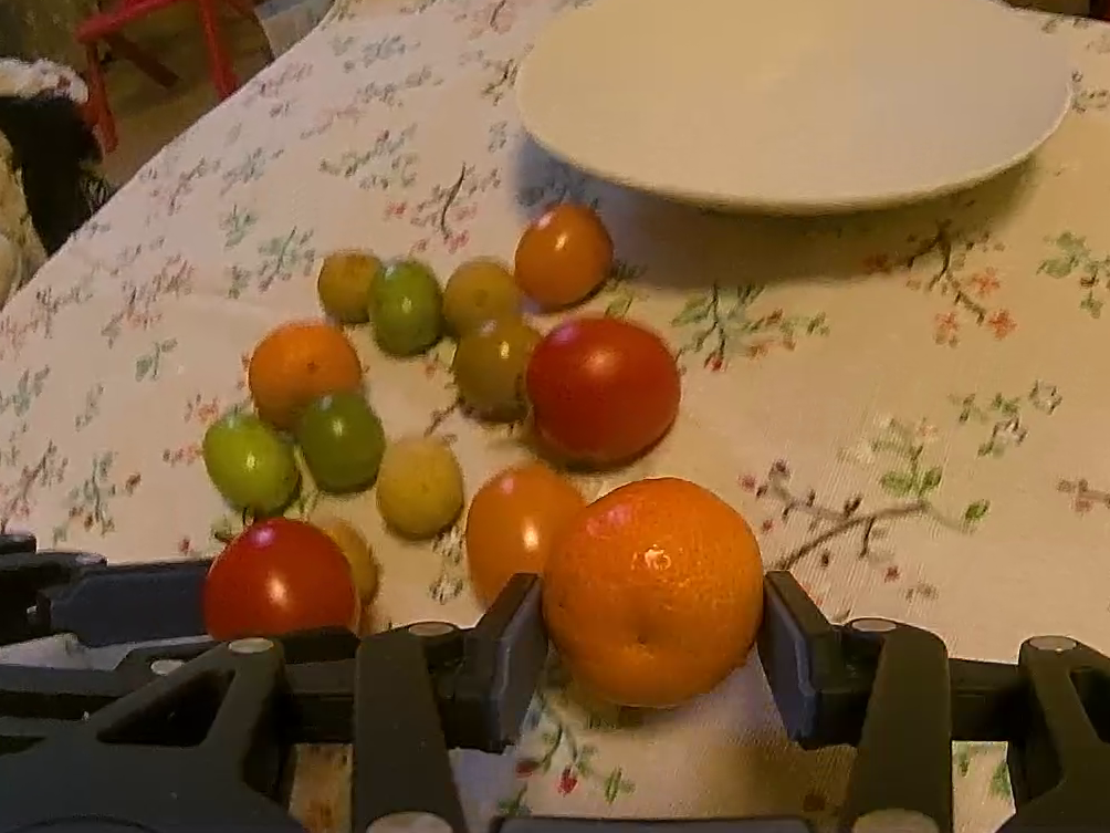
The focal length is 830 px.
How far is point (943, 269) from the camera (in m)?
0.249
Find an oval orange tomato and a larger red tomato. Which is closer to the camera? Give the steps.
Oval orange tomato: pixel (524, 506), depth ≈ 18.6 cm
Larger red tomato: pixel (279, 575), depth ≈ 15.7 cm
Compare the depths: 15.7 < 18.6
Closer to the camera: larger red tomato
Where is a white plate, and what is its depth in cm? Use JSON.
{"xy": [776, 85], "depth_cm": 33.4}
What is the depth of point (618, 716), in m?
0.172
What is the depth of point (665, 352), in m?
0.213
